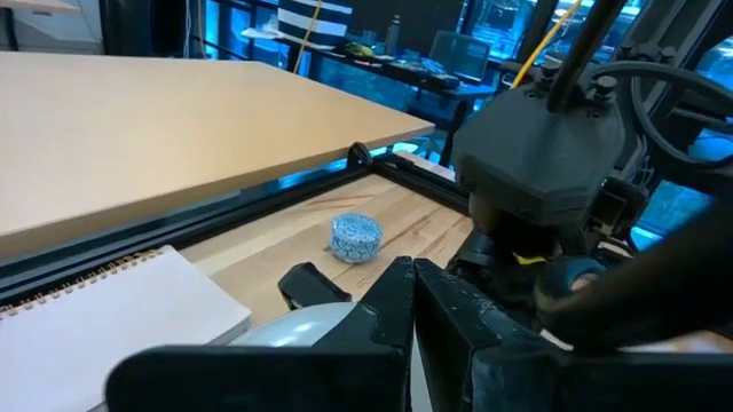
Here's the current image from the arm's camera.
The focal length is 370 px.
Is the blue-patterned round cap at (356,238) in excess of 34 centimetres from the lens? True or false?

true

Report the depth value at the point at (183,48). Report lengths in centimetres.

It's about 360.5 centimetres away.

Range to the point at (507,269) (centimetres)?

The camera is 20.1 centimetres from the point at (507,269).

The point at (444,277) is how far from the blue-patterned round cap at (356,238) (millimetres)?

About 336 millimetres apart.

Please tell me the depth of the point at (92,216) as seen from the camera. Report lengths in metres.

It's 0.381 metres away.

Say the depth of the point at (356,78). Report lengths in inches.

Maybe 110.6 inches.

